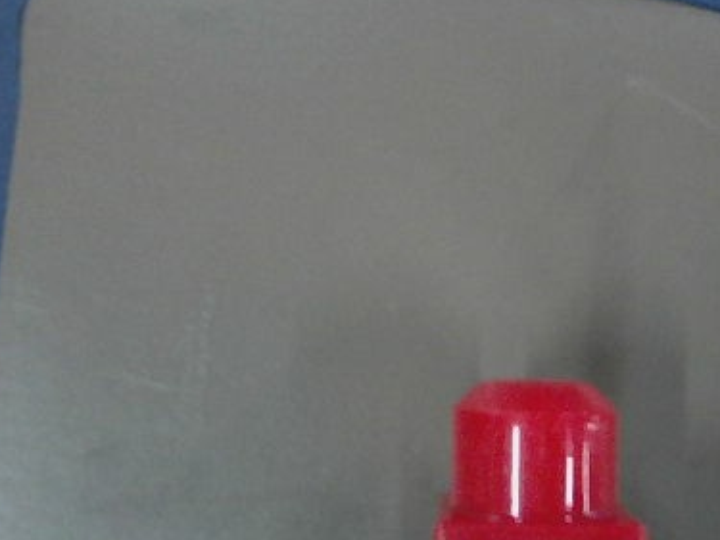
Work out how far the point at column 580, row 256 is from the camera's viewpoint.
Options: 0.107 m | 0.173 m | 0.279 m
0.173 m

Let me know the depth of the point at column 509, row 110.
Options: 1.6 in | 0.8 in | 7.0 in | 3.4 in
7.0 in

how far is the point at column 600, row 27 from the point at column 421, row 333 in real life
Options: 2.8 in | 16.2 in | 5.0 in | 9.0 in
2.8 in

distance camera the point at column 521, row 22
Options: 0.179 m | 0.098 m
0.179 m

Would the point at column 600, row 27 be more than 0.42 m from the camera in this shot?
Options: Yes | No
No

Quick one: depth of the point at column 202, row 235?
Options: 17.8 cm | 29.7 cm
17.8 cm

